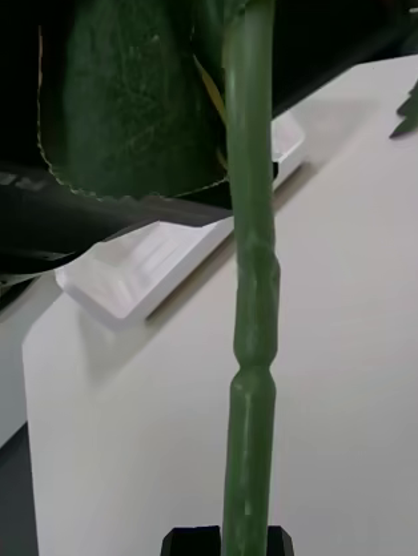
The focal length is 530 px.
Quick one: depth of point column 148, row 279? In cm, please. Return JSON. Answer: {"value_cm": 75.2}
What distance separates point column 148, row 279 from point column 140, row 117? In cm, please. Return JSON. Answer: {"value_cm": 65.6}
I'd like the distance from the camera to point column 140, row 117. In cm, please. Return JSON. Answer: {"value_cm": 10.2}
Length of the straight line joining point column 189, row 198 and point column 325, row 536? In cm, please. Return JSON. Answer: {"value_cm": 25.7}
